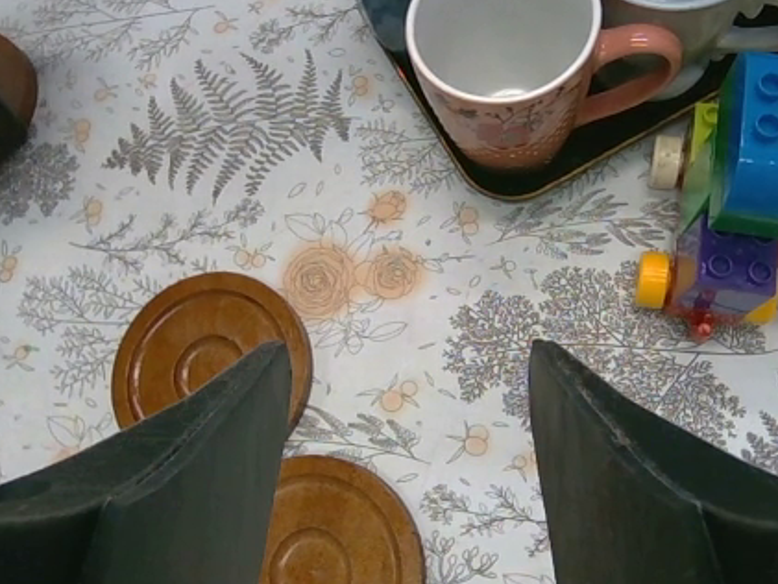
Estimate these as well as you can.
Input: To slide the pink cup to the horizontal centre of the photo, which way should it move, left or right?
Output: Left.
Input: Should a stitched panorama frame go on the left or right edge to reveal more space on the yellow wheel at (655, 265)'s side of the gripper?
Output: Right.
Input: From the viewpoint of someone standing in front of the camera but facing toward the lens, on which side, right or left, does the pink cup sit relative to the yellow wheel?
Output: Right.
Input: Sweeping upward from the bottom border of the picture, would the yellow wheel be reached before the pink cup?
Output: Yes.
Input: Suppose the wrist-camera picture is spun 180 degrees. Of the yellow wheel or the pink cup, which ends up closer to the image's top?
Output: The yellow wheel.
